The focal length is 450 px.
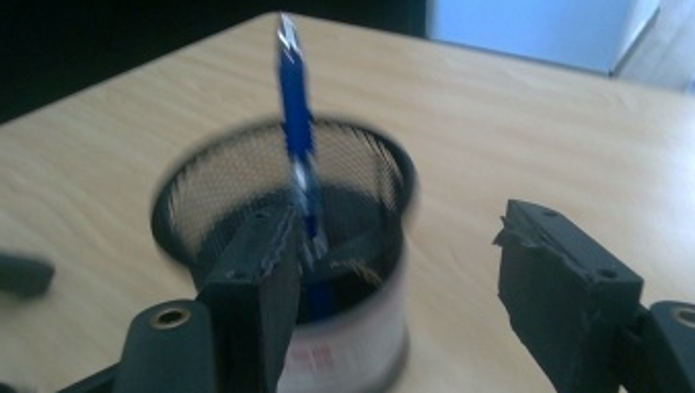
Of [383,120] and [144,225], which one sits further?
[383,120]

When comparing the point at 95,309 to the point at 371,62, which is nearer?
the point at 95,309

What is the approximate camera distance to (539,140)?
0.330 m

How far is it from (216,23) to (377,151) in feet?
4.260

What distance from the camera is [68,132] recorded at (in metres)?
0.409

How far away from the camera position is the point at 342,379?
16.8cm

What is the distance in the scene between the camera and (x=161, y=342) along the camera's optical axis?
0.200ft

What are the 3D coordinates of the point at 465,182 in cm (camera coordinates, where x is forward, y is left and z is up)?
(30.1, -8.0, 1.0)

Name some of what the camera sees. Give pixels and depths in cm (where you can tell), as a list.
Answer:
- pen (295,95)
- cup (340,365): 16.3 cm

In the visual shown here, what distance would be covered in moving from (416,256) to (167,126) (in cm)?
26.4

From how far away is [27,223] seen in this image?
312 millimetres

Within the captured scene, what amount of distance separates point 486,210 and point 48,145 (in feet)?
1.208

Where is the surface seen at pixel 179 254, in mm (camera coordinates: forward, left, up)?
(147, 55, -19)

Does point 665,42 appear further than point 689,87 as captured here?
Yes

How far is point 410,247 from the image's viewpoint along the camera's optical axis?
259 mm

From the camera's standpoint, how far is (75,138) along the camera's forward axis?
1.307ft

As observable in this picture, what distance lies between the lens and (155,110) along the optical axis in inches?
16.78

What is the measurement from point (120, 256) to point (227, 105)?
18.9 centimetres
